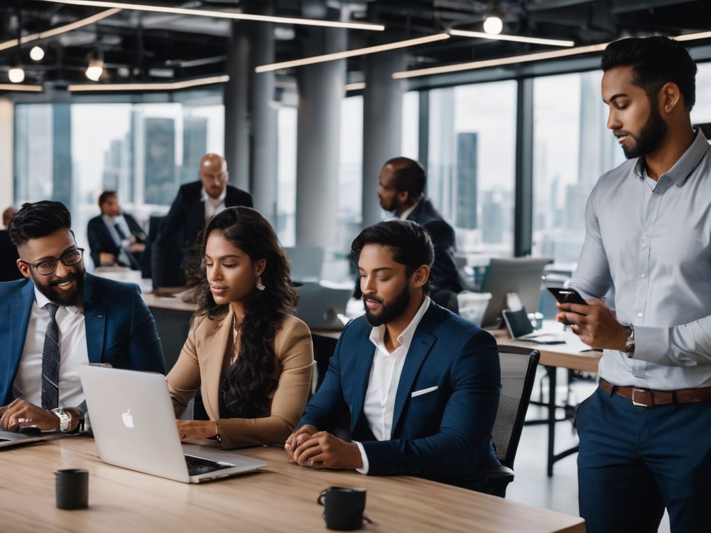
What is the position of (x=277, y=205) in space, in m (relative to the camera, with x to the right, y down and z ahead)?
(-0.89, -0.70, 10.82)

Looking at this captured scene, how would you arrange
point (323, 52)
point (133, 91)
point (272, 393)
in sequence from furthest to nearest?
point (133, 91) > point (323, 52) > point (272, 393)

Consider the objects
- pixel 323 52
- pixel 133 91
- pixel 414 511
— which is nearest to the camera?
pixel 414 511

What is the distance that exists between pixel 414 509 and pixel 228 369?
111cm

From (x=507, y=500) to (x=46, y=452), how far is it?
129cm

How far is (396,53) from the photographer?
34.2 feet

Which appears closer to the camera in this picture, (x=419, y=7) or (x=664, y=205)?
(x=664, y=205)

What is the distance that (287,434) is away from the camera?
9.33ft

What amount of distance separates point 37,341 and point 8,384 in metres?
0.18

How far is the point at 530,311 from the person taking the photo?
18.2 feet

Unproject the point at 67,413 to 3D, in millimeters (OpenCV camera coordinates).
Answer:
(-875, 447, 2877)

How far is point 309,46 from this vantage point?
9903 mm

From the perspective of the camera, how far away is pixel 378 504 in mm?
2148

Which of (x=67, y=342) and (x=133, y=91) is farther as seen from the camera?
(x=133, y=91)

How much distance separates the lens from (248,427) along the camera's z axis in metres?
2.74

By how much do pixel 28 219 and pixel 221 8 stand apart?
4464 mm

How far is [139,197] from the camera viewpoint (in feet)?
47.8

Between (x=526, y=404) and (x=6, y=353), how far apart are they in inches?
67.3

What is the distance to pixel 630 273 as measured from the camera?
243 cm

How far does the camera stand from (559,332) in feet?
17.8

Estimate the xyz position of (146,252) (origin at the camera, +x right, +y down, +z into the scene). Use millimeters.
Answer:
(-1715, -117, 7796)

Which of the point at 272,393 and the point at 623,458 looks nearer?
the point at 623,458

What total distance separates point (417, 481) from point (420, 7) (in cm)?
757
